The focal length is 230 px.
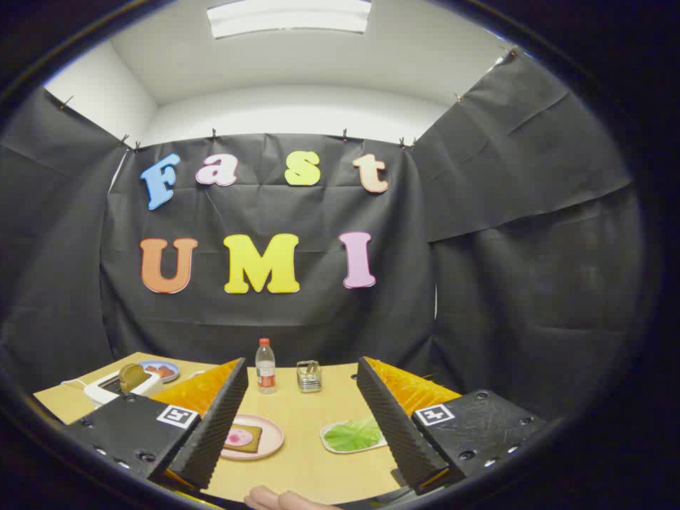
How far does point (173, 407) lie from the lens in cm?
5.2

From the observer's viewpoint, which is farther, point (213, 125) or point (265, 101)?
point (265, 101)

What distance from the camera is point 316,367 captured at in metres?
0.624

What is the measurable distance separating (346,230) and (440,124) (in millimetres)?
940

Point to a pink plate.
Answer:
[272, 443]

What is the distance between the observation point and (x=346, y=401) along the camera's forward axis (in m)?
0.574

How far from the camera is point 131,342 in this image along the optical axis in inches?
27.73

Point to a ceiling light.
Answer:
(288,17)

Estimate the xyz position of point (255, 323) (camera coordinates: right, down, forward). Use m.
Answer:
(-0.384, 0.365, 0.963)

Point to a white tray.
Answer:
[331, 445]

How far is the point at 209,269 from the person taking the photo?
37.50 inches

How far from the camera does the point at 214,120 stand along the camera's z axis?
1.098 m

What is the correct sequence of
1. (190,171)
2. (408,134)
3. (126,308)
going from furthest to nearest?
(408,134), (190,171), (126,308)

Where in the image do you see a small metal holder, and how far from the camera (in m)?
(309, 377), 0.651 m

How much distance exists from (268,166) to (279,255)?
0.570 m

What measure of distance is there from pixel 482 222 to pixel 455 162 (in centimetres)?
39.4

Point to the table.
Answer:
(302, 464)

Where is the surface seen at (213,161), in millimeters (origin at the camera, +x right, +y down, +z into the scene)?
(-692, -623, 1044)

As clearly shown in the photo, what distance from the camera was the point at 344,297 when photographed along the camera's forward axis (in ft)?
3.579

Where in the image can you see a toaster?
(122,384)

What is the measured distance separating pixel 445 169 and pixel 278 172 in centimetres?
90.5

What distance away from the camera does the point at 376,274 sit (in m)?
1.141

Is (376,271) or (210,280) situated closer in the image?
(210,280)
